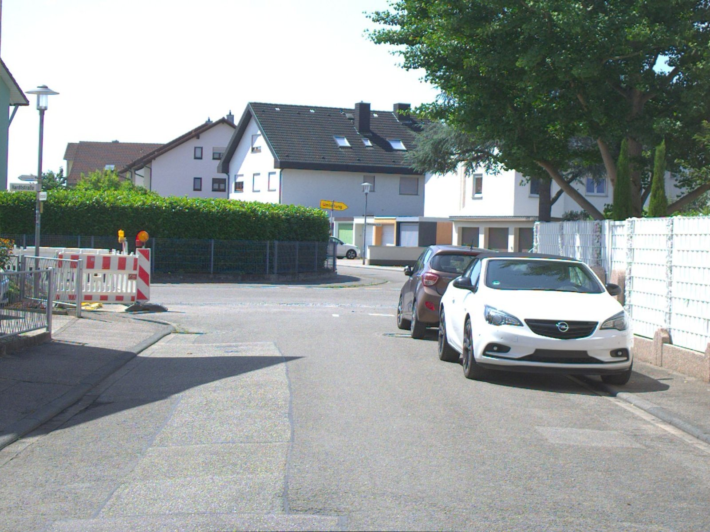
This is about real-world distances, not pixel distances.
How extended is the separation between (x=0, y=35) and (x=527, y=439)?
11.5m

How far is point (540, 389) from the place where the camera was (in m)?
16.6

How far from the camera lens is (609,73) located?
25381mm

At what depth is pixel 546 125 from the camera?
2771cm

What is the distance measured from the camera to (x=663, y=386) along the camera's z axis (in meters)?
17.2

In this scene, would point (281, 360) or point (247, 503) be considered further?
point (281, 360)

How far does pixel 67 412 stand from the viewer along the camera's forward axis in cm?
1367

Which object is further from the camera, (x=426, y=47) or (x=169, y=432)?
(x=426, y=47)

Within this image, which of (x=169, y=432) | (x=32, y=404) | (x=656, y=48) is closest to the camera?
(x=169, y=432)

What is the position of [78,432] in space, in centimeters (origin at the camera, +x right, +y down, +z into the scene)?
(-221, 133, 1217)

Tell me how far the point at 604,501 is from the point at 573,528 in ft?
3.25

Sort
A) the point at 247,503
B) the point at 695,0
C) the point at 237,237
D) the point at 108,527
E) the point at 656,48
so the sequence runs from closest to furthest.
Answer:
1. the point at 108,527
2. the point at 247,503
3. the point at 695,0
4. the point at 656,48
5. the point at 237,237

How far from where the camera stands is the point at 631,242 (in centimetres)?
2328

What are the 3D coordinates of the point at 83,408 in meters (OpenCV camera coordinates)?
(-2.52, 1.32, 14.11)

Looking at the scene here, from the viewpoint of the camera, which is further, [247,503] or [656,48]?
[656,48]

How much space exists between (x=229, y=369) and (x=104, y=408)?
12.3ft

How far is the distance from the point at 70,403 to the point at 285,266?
115 feet

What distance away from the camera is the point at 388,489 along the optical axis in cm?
908

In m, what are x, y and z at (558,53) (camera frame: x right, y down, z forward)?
(3.38, -3.50, 25.29)

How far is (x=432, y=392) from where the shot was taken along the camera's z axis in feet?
49.8

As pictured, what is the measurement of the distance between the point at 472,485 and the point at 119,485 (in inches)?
86.7

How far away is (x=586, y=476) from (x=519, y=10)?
17129 millimetres

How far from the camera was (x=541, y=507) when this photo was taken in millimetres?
8818
